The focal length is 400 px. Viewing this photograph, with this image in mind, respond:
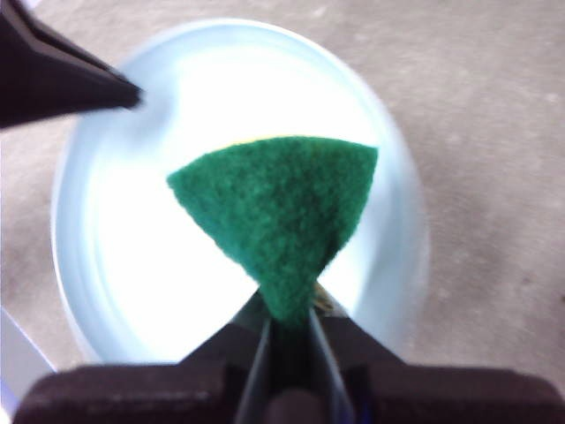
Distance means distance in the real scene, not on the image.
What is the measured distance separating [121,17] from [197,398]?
601 mm

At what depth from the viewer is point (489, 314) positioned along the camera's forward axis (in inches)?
10.47

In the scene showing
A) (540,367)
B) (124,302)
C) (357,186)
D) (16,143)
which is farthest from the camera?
(16,143)

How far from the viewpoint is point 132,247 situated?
27.4cm

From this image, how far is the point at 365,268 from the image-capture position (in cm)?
29.4

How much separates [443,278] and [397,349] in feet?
0.195

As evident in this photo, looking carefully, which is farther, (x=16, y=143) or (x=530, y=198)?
(x=16, y=143)

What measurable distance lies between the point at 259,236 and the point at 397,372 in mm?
50

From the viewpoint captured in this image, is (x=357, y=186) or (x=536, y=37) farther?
(x=536, y=37)

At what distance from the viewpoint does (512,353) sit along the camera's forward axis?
25.3 cm

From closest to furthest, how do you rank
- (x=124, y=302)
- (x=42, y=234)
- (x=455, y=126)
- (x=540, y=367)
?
(x=540, y=367)
(x=124, y=302)
(x=455, y=126)
(x=42, y=234)

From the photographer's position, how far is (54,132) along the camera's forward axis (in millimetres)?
469

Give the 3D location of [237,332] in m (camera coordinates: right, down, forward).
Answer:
(-0.012, 0.028, 0.091)

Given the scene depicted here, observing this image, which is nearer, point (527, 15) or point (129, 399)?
point (129, 399)

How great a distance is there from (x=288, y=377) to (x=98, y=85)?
0.192 metres

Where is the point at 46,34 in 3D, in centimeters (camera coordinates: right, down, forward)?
(-12.4, -9.0, 20.3)

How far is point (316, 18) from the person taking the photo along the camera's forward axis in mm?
435

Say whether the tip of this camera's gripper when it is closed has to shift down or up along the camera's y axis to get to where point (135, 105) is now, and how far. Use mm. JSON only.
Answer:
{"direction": "up", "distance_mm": 89}

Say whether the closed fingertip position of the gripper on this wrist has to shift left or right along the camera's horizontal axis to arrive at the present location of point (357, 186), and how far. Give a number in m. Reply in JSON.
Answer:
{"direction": "right", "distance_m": 0.020}

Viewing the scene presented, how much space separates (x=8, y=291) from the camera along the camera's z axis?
15.04 inches

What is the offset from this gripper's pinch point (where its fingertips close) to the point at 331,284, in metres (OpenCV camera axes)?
(0.031, 0.029, 0.159)

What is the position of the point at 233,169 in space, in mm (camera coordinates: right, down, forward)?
(-14, -11, 101)

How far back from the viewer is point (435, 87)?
1.165ft

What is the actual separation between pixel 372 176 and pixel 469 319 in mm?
192

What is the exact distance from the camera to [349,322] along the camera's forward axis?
0.098 metres

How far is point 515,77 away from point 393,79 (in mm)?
100

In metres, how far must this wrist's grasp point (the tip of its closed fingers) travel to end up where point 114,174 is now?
0.178
